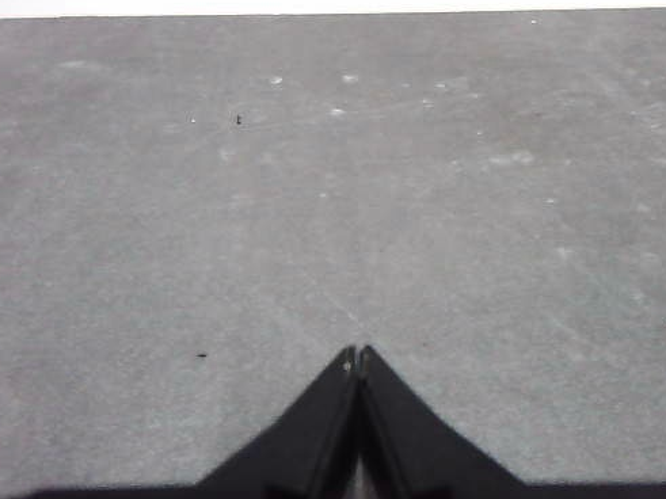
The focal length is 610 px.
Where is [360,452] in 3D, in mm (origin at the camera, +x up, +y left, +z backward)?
(-39, -5, -118)

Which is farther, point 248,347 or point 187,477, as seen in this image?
point 248,347

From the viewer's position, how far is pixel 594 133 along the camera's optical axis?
456 mm

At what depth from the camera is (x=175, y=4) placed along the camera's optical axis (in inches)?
27.57

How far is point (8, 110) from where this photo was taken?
0.50m

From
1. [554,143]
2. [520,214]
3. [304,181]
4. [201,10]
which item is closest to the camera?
[520,214]

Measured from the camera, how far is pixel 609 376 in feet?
0.88

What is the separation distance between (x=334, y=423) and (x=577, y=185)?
347mm

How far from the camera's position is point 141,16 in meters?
0.70

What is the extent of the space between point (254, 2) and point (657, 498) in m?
0.72

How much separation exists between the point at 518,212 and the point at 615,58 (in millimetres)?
306

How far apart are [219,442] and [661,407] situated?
0.18 metres

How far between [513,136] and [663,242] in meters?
0.15

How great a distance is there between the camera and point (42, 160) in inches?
16.94

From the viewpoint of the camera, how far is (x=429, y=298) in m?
0.31

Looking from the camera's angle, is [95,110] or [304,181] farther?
[95,110]

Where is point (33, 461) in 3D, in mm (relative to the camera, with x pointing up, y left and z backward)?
(-80, 113, -239)

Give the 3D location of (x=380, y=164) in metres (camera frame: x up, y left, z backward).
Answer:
(0.059, -0.033, -0.424)

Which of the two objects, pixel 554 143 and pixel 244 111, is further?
pixel 244 111

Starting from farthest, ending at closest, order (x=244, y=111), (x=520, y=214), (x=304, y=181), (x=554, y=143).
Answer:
(x=244, y=111), (x=554, y=143), (x=304, y=181), (x=520, y=214)

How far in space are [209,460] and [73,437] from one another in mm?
56

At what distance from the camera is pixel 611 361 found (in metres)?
0.27

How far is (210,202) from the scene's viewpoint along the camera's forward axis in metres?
0.39
